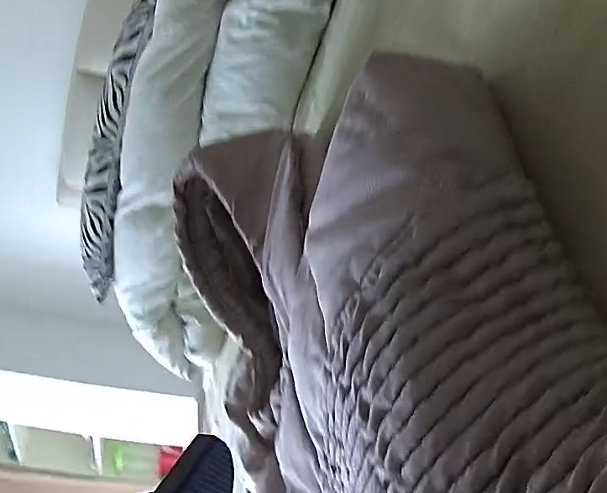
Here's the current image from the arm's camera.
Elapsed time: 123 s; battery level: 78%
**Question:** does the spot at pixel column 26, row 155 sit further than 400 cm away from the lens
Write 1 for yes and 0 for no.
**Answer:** 0

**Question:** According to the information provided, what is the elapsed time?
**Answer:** The elapsed time is 123 s.

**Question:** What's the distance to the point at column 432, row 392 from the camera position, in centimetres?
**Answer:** 12.7

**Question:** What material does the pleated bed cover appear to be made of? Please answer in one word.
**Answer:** Fabric

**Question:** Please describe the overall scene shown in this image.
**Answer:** The image shows a bed viewed sideways, with a pleated cover folded back over pale bedding. White pillows and a zebra-patterned pillow rest at the head of the bed. A bright area with some colourful items is visible in the background.

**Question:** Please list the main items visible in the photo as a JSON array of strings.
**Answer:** ["bed", "mauve pleated bed cover", "white pillows", "zebra-striped pillow", "wall", "dark object at the lower edge"]

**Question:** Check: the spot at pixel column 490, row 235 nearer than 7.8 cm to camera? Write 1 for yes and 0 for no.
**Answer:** 0

